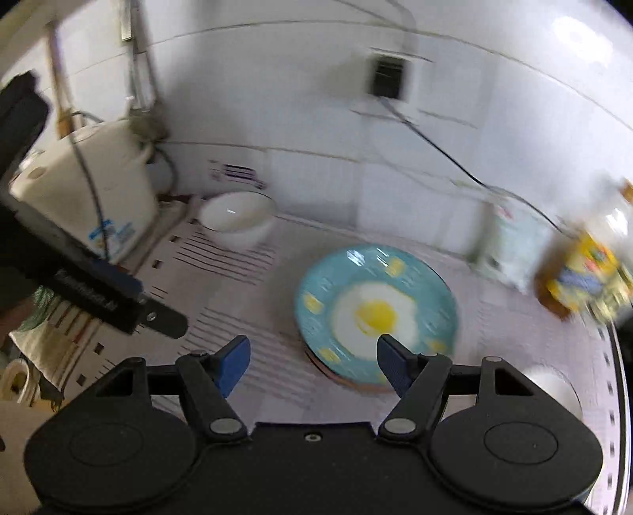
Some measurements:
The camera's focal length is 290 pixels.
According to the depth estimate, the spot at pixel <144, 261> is 44 cm from the camera.
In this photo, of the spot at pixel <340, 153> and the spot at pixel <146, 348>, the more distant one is the spot at pixel <340, 153>.
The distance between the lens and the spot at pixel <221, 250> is 45 cm.
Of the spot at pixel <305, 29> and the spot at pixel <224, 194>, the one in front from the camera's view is the spot at pixel <305, 29>.
